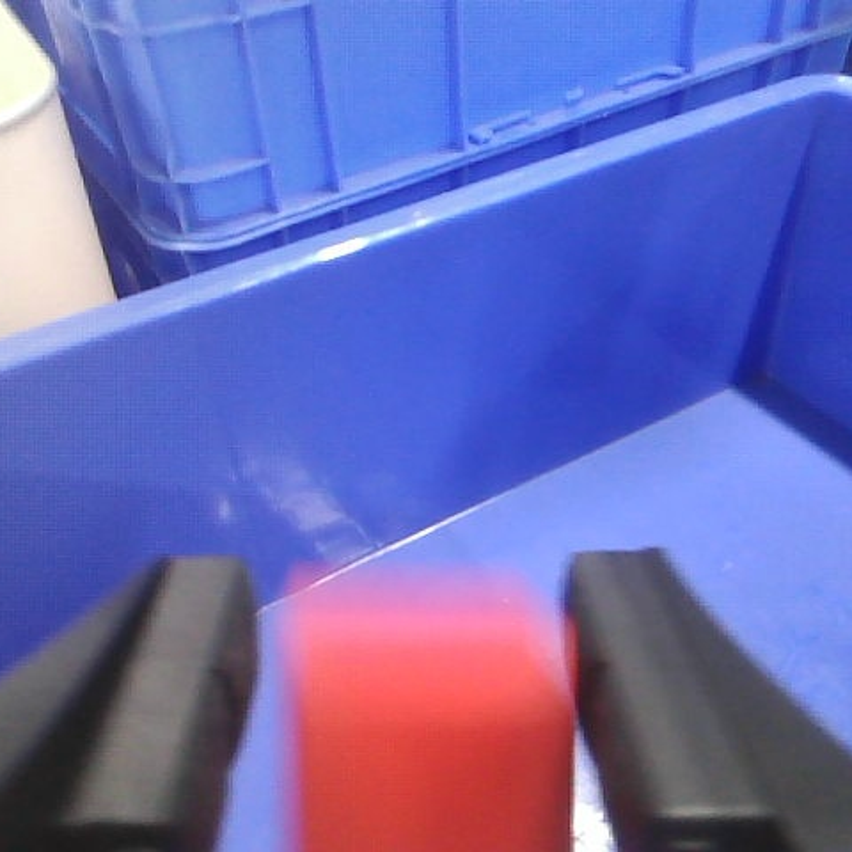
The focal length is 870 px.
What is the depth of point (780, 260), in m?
0.470
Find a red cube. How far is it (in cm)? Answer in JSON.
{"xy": [423, 712], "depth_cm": 10.2}
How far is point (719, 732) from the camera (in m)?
0.077
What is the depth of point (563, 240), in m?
0.400
